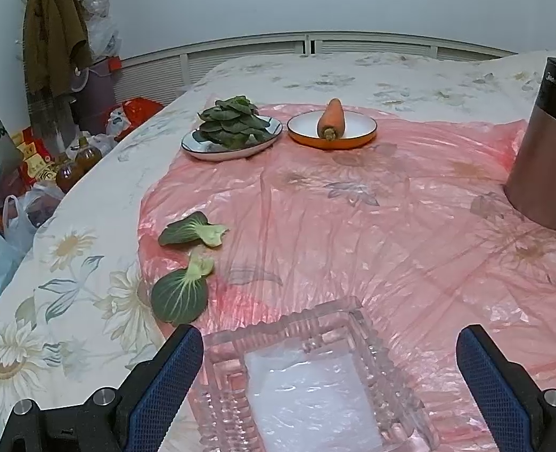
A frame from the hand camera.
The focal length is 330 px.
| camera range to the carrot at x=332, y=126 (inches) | 21.0 |
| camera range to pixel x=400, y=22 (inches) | 65.0 |
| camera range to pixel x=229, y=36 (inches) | 71.2 |
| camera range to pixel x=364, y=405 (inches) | 8.1 |
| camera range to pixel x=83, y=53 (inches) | 53.2 |
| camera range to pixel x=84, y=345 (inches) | 10.5 |
